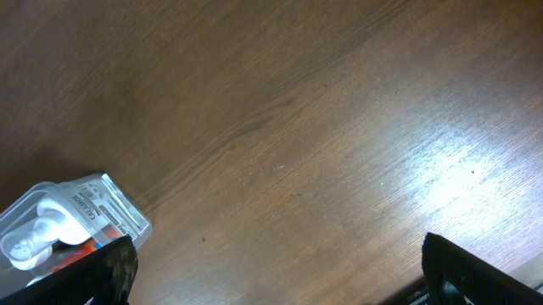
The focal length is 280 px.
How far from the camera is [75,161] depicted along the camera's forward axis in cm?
38.0

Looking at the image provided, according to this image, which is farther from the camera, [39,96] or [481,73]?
[39,96]

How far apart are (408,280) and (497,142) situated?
22.3cm

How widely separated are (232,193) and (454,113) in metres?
0.309

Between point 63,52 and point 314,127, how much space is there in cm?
34.0

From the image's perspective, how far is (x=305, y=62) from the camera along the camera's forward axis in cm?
34.4

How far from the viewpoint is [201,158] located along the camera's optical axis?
37.3cm

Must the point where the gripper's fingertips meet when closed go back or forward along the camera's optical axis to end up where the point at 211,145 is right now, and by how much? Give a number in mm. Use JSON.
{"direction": "forward", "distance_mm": 274}

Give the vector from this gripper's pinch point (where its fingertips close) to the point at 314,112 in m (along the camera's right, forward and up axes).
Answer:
(0.059, 0.261, 0.086)

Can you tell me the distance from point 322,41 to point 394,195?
0.732ft

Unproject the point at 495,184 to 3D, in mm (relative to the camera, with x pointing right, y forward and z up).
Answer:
(302, 365, -44)

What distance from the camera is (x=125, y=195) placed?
387 mm

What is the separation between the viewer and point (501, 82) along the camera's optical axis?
0.340 meters

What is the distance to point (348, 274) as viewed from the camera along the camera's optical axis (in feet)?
1.304

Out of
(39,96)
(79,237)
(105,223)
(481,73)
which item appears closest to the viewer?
(79,237)

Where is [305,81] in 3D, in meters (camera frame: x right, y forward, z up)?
(0.045, 0.349, 0.089)

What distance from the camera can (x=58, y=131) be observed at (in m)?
0.373

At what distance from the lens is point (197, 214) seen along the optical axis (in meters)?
0.388

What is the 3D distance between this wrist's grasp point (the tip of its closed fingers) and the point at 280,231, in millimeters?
304

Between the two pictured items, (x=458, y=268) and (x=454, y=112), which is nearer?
(x=458, y=268)

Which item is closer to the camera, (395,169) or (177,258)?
(395,169)

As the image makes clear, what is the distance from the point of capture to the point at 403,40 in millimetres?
335

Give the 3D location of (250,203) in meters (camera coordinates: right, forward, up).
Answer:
(-0.025, 0.382, -0.072)

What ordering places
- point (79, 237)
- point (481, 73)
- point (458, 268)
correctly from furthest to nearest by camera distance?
point (481, 73) → point (79, 237) → point (458, 268)

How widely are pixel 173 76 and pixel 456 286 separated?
35.6 centimetres

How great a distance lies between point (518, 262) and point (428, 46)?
0.328 metres

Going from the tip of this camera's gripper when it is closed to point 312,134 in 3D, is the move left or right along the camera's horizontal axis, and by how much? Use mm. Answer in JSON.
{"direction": "right", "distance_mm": 57}
